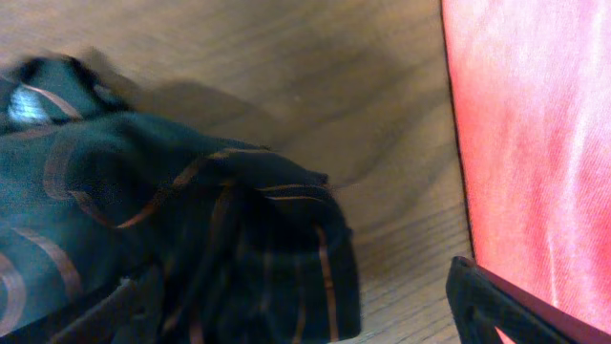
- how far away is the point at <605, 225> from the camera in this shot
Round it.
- about 12 cm
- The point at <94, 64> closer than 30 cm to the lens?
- yes
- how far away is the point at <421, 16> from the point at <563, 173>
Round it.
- about 9 cm
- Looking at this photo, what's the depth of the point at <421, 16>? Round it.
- about 13 cm
